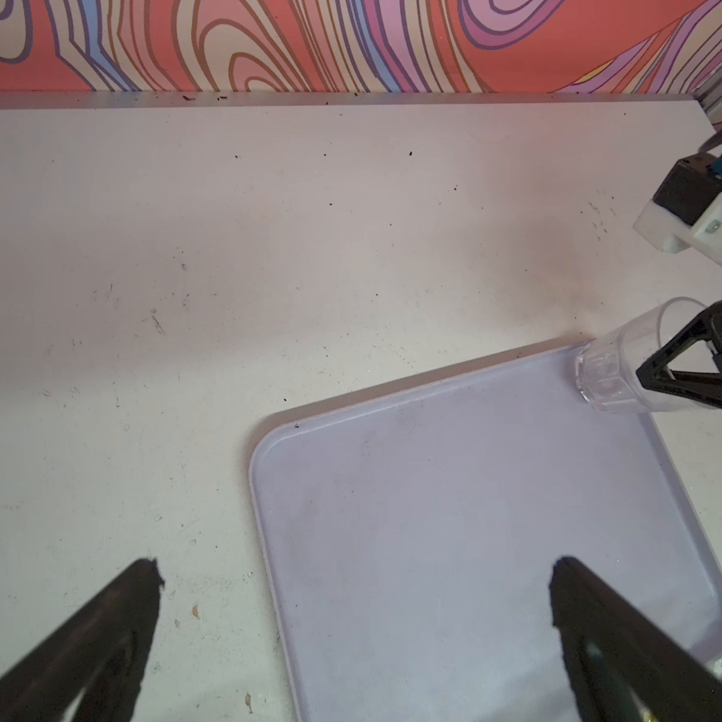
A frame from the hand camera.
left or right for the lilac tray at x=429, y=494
Right
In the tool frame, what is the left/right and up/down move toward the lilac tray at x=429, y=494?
Right 0.064 meters, down 0.155 meters
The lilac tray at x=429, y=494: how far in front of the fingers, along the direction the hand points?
0.184 meters
